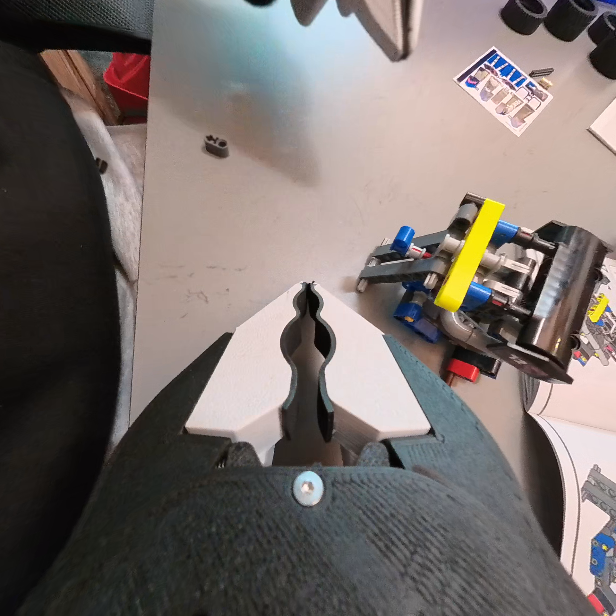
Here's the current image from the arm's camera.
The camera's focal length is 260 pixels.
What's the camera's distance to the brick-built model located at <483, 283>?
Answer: 11.3 cm
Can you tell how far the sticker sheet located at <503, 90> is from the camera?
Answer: 24.4 cm
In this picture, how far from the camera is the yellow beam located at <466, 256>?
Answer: 10.6 cm
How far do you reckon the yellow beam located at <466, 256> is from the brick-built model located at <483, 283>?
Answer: 1.7 cm
